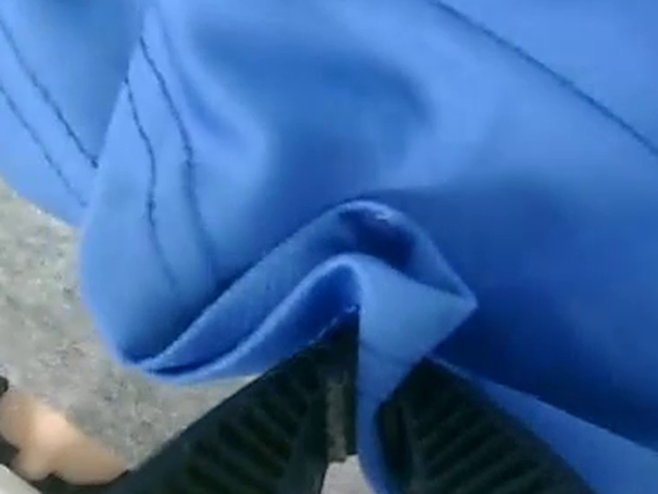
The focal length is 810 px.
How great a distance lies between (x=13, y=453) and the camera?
0.668ft

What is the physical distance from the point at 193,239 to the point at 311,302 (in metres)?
0.023

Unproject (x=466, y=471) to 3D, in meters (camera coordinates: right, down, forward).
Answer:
(0.017, 0.027, 0.098)

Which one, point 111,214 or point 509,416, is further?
point 111,214

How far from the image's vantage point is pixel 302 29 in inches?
4.54

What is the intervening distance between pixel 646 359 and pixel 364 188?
54mm

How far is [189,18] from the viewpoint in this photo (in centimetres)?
11.7

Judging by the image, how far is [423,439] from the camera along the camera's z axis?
4.12 inches

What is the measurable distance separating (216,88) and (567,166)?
0.053 metres

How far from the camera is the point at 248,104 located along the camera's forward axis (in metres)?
0.121

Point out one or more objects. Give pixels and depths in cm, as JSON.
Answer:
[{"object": "blue shirt", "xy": [553, 66], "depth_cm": 11.2}]

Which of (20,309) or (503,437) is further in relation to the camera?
(20,309)

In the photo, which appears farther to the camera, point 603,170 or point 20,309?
point 20,309

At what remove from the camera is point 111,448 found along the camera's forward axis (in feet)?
0.637

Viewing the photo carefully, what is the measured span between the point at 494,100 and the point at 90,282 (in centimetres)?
7.4

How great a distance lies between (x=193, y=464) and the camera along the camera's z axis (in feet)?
0.325

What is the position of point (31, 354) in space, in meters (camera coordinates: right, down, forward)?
(-0.064, 0.023, 0.182)

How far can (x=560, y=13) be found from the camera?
10.8 cm
